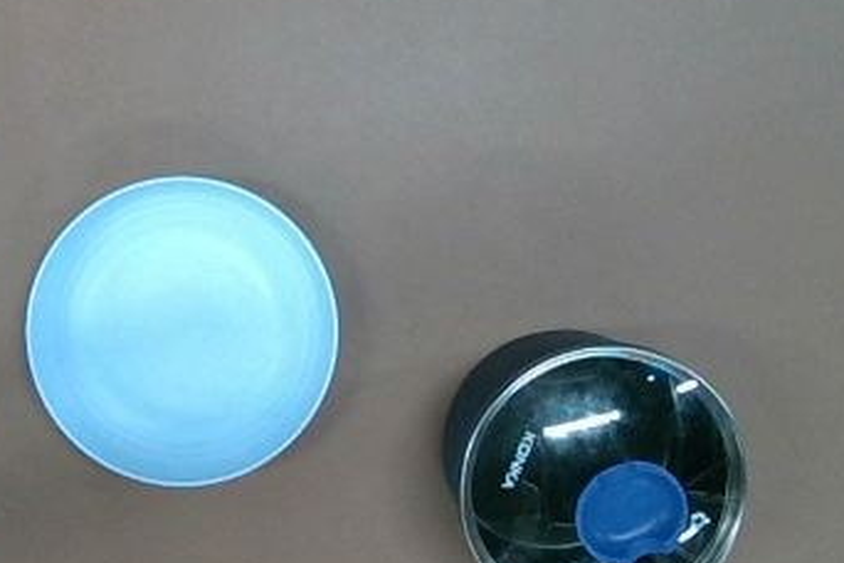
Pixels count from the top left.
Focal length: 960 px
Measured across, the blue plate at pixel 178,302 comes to 198 mm.
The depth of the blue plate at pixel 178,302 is 629 mm.
